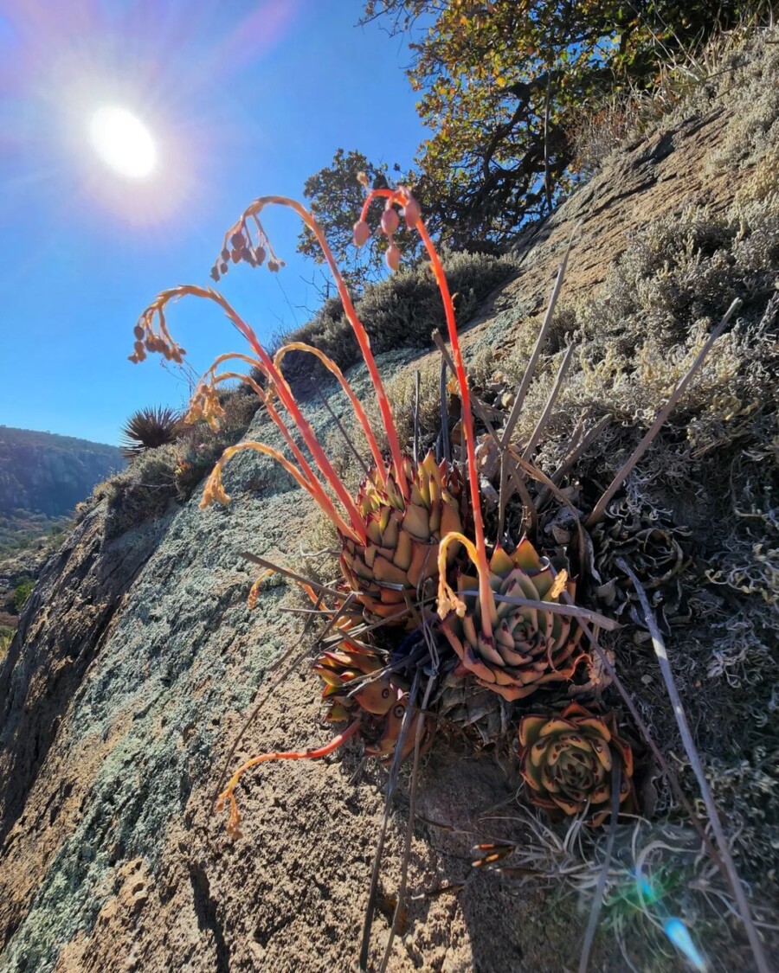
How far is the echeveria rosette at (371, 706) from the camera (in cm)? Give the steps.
Edges: (316, 659), (414, 743)
Real span: about 11.4 cm
Span in the image = sqrt((414 - 316)^2 + (743 - 659)^2) = 129 px
Focal length: about 570 px
Distance = focal length * real span / span in the image = 570 * 11.4 / 129 = 50.4 cm
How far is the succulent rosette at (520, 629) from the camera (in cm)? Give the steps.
Edges: (522, 539), (522, 699)
Real span: about 11.6 cm
Span in the image = 699 - 539 = 160 px
Distance = focal length * real span / span in the image = 570 * 11.6 / 160 = 41.3 cm
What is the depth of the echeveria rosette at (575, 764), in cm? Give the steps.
Edges: (574, 703), (574, 816)
Real span: about 7.9 cm
Span in the image = 816 - 703 = 113 px
Distance = focal length * real span / span in the image = 570 * 7.9 / 113 = 39.8 cm
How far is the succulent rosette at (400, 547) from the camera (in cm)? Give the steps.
Edges: (438, 463), (358, 603)
Real span: about 13.8 cm
Span in the image = sqrt((438 - 358)^2 + (603 - 463)^2) = 161 px
Distance = focal length * real span / span in the image = 570 * 13.8 / 161 = 48.9 cm
